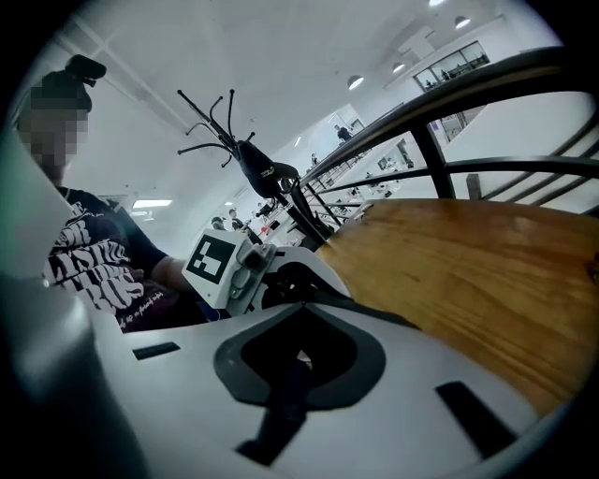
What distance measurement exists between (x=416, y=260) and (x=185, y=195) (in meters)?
4.948

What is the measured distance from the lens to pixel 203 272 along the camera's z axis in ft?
0.454

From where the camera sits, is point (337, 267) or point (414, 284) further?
point (337, 267)

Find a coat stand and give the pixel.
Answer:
(305,211)

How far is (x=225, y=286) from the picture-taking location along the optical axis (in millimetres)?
140

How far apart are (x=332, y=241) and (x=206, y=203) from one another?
4.647 meters

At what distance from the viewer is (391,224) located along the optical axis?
1.393 feet

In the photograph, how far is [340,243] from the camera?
0.578 metres

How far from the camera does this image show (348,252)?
19.58 inches

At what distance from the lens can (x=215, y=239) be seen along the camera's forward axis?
0.156 metres

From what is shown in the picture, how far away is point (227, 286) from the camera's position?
144 mm

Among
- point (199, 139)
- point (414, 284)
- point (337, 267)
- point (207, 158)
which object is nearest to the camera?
point (414, 284)

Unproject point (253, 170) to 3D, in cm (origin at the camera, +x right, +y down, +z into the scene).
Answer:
(-20.0, -25.0, 51.1)

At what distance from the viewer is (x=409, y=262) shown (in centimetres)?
28.6

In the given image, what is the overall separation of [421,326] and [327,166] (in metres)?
0.960

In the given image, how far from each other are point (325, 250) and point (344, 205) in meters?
0.752

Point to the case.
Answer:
(281, 412)

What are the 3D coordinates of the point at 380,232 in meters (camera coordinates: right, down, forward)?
(0.258, -0.006, 0.443)

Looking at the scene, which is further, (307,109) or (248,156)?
(307,109)
